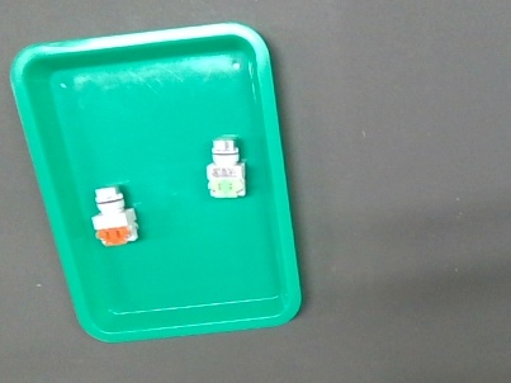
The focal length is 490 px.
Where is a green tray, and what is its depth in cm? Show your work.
Location: (126, 112)
Edge pixels: (136, 33), (175, 335)
Apparent size = sqrt((175 - 136)**2 + (335 - 33)**2) = 305 px
True size ~ 33.0 cm
Distance = focal length * true size / apparent size = 490 * 33.0 / 305 = 53.0 cm
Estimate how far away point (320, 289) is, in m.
0.596
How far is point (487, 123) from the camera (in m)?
0.540
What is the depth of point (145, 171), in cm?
54.8
